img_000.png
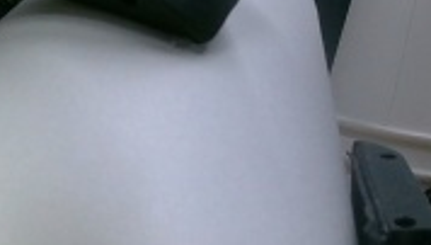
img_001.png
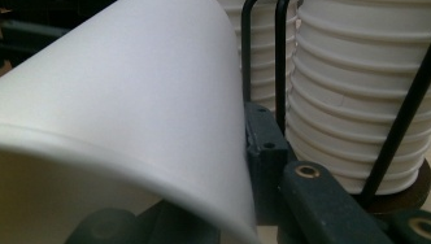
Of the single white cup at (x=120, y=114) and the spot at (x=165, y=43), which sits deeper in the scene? the spot at (x=165, y=43)
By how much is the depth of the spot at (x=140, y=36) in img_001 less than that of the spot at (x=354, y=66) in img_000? 14.1 centimeters
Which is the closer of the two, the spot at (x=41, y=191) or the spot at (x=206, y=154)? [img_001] the spot at (x=206, y=154)
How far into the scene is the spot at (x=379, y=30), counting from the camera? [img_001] about 12.3 centimeters
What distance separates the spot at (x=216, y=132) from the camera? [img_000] about 6.8 centimeters
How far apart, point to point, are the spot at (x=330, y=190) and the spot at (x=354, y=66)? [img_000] about 14.8 centimeters
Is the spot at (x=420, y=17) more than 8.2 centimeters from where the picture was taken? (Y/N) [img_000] Y
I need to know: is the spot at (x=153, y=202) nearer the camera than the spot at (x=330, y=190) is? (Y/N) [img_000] Y
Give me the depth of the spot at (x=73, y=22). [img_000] about 7.8 centimeters
